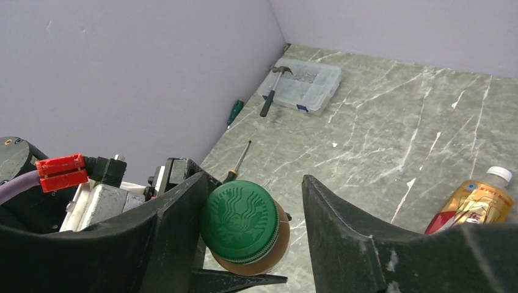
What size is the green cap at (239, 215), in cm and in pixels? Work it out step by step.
Real span ≈ 3.8 cm
Edge pixels: (239, 180), (239, 263)
Span in the image = 263 - 180 = 83 px
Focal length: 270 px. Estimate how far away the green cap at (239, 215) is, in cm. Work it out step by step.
Distance from the camera = focal length * real span / span in the image = 270 * 3.8 / 83 = 12.4 cm
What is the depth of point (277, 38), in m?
0.862
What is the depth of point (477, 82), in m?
0.542
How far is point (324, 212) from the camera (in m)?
0.090
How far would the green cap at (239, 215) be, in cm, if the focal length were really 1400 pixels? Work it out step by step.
Distance from the camera = focal length * real span / span in the image = 1400 * 3.8 / 83 = 64.1 cm
